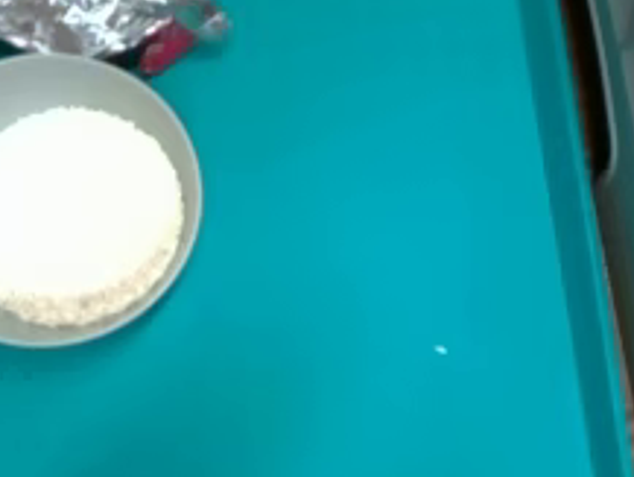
Query: Could you check if the point at [68, 220] is closer to the camera than 20 centimeters? Answer yes or no.
Result: no
Query: Now find how far the point at [68, 220] is from the point at [130, 19]. Measure in cm. Round it.
Result: Somewhere around 9 centimeters.
Query: Could you check if the point at [162, 136] is closer to the camera than 20 centimeters? Answer yes or no.
Result: no
Query: How far is the point at [603, 291] from where the picture was taken? Measure in cm. Round it.
Result: Approximately 44 centimeters.
Query: Estimate the real-world distance between the point at [10, 232] and the point at [556, 279]. Measure in cm. Round it.
Result: It's about 25 centimeters.
Query: What's the camera depth reading for the point at [10, 232]? Measure in cm. Round it.
Result: 44 centimeters.
Query: In the actual world, the point at [603, 291] is how far from the point at [352, 335]? Measure in cm. Round it.
Result: About 12 centimeters, straight-line.
Query: Is the point at [556, 279] out past 70 centimeters from the camera? Answer yes or no.
Result: no
